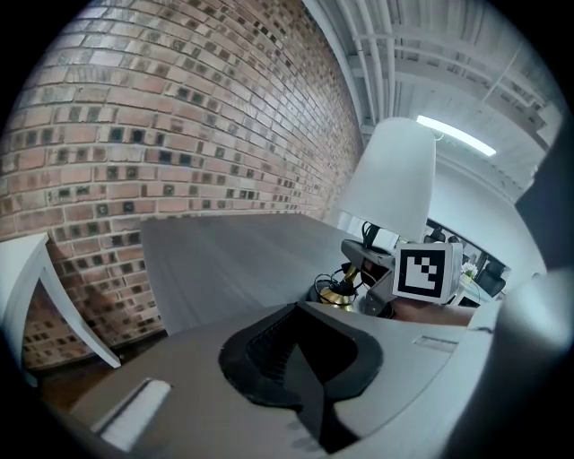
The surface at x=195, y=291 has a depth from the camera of 21.4 cm.
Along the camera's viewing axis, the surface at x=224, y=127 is 45.9 cm out.
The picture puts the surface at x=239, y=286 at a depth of 26.8 cm.
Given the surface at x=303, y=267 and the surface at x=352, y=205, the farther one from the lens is the surface at x=303, y=267.
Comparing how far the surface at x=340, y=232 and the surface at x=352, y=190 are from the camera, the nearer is the surface at x=352, y=190.
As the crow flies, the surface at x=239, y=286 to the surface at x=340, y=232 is 89.6 cm.
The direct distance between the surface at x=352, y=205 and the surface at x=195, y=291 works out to 31.5 cm.
